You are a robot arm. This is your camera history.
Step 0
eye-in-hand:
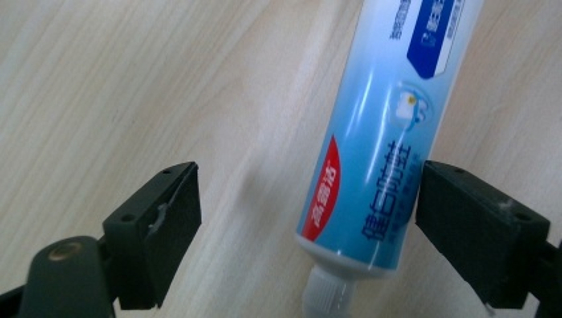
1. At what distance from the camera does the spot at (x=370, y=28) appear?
10.3 centimetres
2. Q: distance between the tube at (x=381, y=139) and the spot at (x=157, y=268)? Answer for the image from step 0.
7.5 centimetres
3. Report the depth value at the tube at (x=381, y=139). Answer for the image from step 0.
9.4 centimetres
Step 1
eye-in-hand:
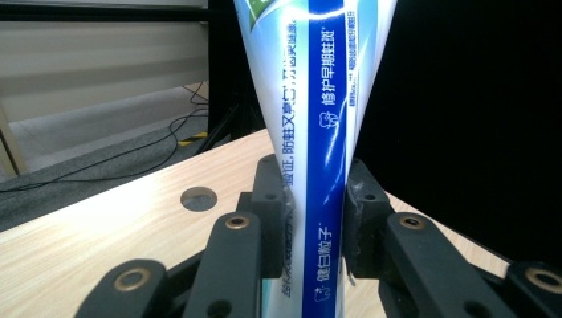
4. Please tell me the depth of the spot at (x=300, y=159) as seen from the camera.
8.6 centimetres
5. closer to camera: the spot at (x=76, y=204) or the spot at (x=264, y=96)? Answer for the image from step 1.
the spot at (x=264, y=96)
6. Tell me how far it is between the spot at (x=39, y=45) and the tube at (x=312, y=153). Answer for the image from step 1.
141.2 centimetres
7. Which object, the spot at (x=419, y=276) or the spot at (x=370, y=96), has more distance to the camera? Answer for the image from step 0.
the spot at (x=419, y=276)
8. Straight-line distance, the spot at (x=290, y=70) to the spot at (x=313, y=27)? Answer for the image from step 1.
1.3 centimetres
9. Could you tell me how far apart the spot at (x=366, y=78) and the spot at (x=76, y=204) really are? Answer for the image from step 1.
38.9 centimetres
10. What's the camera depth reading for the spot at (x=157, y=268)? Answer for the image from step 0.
6.8 centimetres
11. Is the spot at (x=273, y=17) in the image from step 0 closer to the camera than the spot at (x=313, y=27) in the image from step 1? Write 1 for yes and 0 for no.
0
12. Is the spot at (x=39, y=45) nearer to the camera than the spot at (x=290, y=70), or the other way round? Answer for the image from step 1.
the spot at (x=290, y=70)
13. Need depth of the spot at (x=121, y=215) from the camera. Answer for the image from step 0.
6.4 centimetres
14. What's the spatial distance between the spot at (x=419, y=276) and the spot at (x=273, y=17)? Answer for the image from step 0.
13.5 centimetres
